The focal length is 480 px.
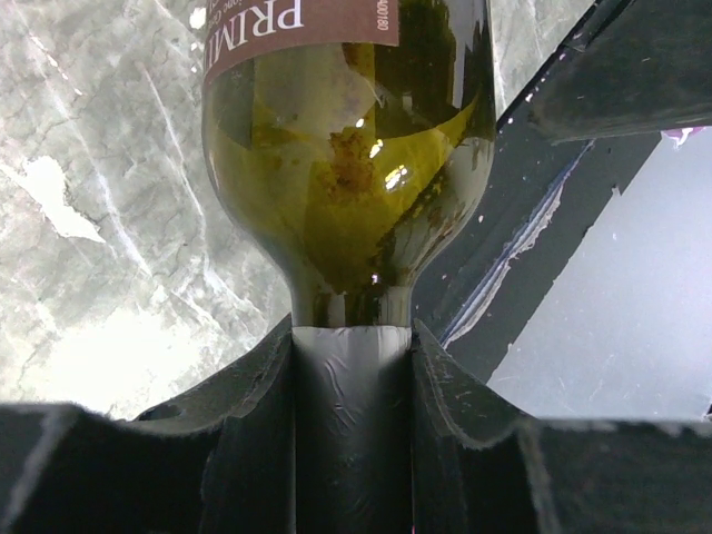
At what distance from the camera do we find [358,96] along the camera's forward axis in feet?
0.305

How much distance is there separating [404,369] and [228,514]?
50 millimetres

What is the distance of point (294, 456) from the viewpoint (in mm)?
118

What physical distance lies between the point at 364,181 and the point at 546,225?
9.58 inches

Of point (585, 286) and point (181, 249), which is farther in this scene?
point (585, 286)

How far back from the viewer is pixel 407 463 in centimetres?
10.7

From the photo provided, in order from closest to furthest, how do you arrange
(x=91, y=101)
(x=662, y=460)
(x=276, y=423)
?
(x=662, y=460) < (x=276, y=423) < (x=91, y=101)

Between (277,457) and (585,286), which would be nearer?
(277,457)

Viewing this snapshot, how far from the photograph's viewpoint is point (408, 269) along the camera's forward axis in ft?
0.363

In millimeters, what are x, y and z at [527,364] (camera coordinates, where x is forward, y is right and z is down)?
(330, 121, 68)

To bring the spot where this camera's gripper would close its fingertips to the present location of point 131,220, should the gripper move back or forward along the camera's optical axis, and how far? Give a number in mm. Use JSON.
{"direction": "forward", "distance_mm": 34}

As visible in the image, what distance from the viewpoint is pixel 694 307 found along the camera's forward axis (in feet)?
1.538

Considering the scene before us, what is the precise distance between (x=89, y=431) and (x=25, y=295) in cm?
15.9

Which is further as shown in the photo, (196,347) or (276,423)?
(196,347)

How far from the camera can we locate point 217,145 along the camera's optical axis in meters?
0.104

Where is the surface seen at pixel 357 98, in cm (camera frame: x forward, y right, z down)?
(9.3, 0.0, -3.3)

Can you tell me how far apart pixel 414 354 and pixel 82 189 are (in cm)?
13.4

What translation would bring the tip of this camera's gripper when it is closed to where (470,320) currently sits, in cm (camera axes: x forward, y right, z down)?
(13.8, 6.7, 1.4)

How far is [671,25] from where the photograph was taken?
0.392 feet

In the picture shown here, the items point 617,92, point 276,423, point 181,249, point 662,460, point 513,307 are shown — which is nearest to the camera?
point 662,460

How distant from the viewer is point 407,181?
0.100m

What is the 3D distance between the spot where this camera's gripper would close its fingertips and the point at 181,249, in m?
0.088

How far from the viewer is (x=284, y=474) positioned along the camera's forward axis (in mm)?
108

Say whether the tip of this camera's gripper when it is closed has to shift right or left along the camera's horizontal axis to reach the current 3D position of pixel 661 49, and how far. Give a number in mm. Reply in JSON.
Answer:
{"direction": "right", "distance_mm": 78}

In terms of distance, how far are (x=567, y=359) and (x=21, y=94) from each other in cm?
35.8

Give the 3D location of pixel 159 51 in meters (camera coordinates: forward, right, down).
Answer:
(0.176, -0.071, -0.078)

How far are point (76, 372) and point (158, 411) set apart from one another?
130 mm
